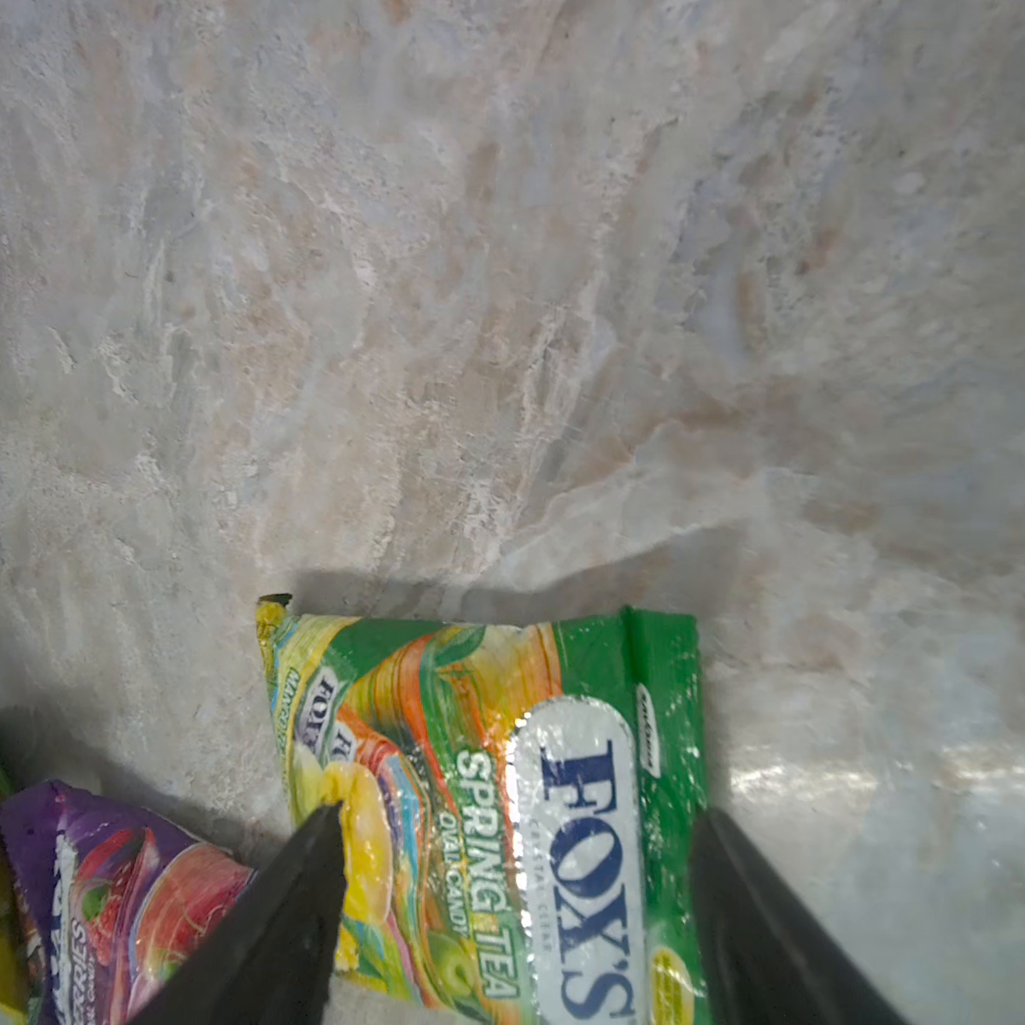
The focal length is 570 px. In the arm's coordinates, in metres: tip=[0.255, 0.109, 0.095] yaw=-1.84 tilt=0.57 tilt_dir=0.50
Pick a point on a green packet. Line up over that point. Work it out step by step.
Green packet: at (506, 749)
Going straight down, the gripper lands at: (624, 702)
Gap right in the image ≈ -0.030 m
Gap up in the image ≈ -0.012 m
Image right, in the arm's axes = (cos(yaw), sin(yaw)) = (cos(-1.84), sin(-1.84)) = (-0.266, -0.964)
Image up, in the arm's axes = (-sin(yaw), cos(yaw)) = (0.964, -0.266)
Move = gap right × image right + gap up × image up = -0.030 × (-0.266, -0.964) + (-0.012) × (0.964, -0.266) = (-0.004, 0.032) m
New position = tip + move = (0.255, 0.109) + (-0.004, 0.032) = (0.251, 0.141) m
Length of the move = √((-0.004)² + 0.032²) = 0.032 m
Lined up already (within 0.02 m)? 0.032 ≥ 0.02, so no
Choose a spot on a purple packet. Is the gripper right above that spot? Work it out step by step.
Purple packet: at (125, 887)
Going straight down, the gripper lands at: (624, 702)
Gap right in the image ≈ -0.207 m
Gap up in the image ≈ -0.106 m
Image right, in the arm's axes = (cos(yaw), sin(yaw)) = (cos(-1.84), sin(-1.84)) = (-0.266, -0.964)
Image up, in the arm's axes = (-sin(yaw), cos(yaw)) = (0.964, -0.266)
Move = gap right × image right + gap up × image up = -0.207 × (-0.266, -0.964) + (-0.106) × (0.964, -0.266) = (-0.047, 0.228) m
New position = tip + move = (0.255, 0.109) + (-0.047, 0.228) = (0.208, 0.337) m
Length of the move = √((-0.047)² + 0.228²) = 0.233 m
Lined up (within 0.02 m)? 0.233 ≥ 0.02, so no
